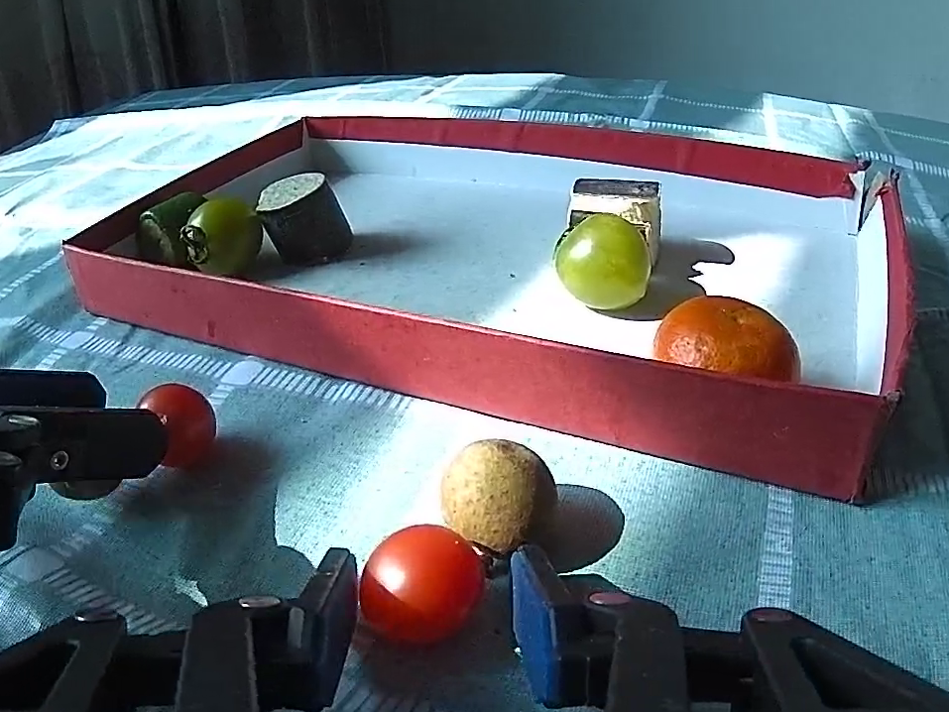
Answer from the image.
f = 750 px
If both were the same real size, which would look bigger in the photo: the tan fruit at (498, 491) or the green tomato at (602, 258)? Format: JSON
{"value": "the tan fruit"}

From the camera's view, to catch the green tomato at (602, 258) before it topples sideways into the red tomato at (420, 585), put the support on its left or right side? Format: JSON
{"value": "left"}

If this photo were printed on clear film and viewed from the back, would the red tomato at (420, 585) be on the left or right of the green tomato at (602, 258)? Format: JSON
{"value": "right"}

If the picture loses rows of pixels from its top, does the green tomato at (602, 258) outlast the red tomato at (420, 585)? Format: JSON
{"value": "no"}

